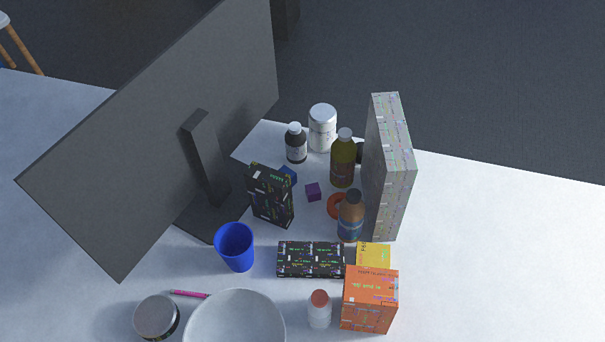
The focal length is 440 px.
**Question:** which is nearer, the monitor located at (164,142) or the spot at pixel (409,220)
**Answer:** monitor located at (164,142)

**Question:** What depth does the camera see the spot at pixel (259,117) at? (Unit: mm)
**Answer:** 1057

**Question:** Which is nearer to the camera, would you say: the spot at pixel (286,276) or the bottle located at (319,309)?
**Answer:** bottle located at (319,309)

